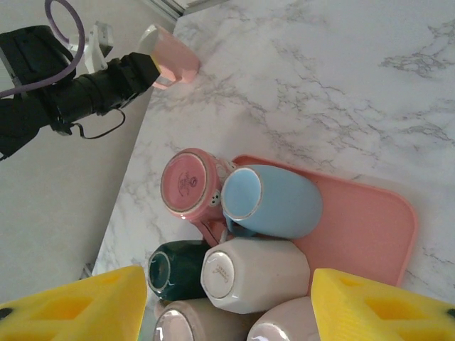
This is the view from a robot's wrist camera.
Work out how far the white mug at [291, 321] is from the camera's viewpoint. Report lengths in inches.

9.2 inches.

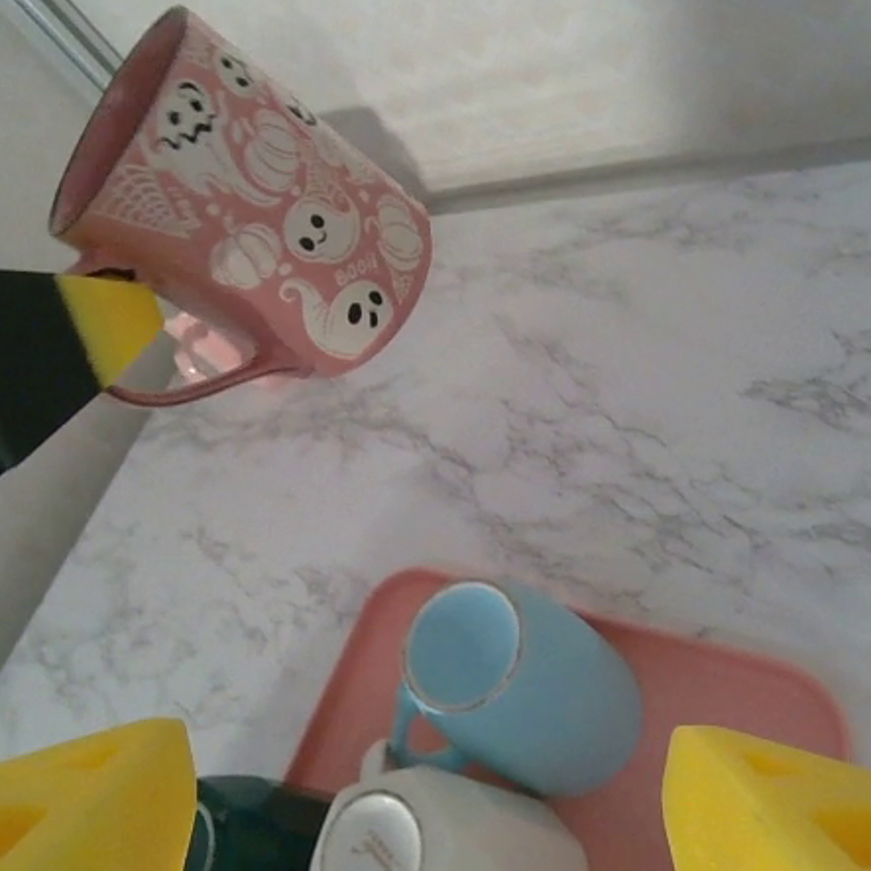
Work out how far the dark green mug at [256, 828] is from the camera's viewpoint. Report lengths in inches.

12.9 inches.

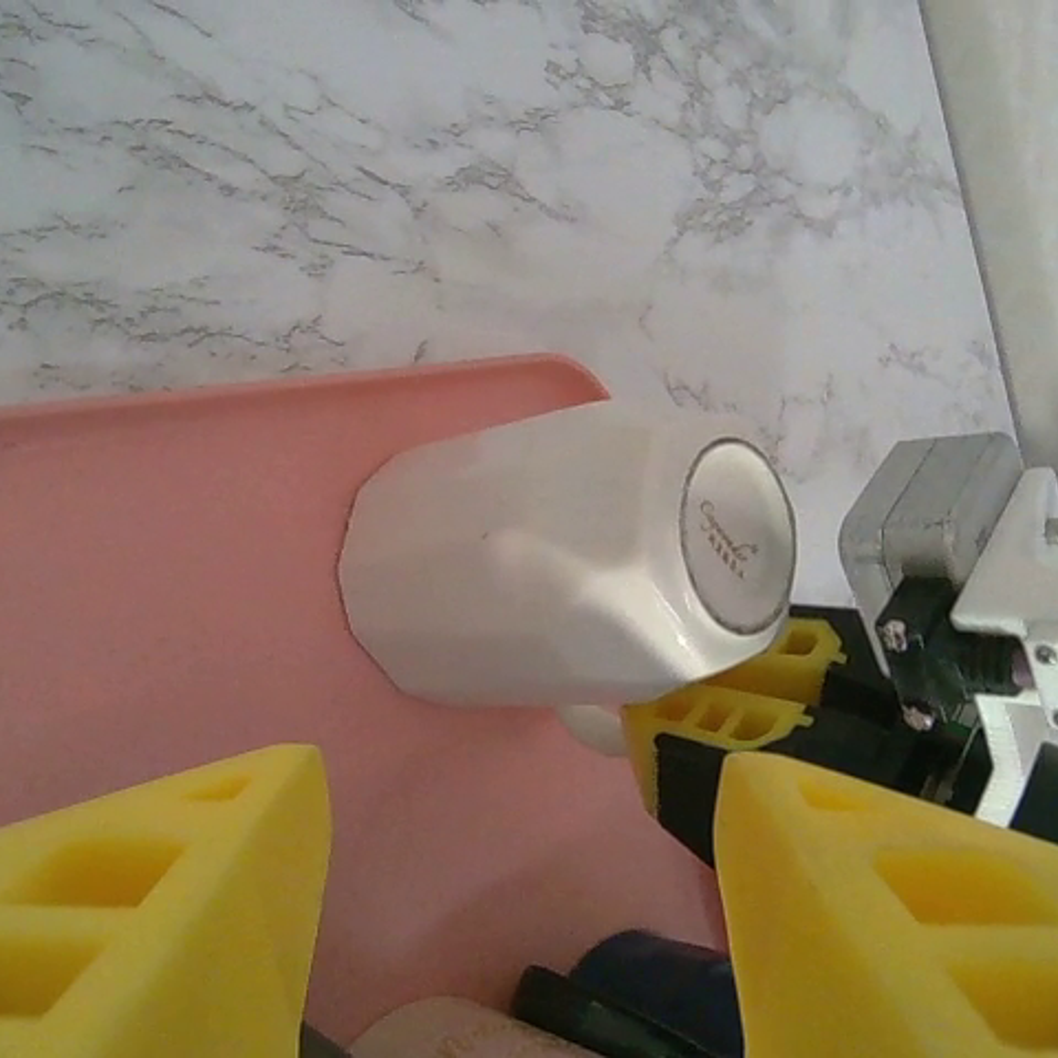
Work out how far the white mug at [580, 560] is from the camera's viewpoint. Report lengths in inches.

7.4 inches.

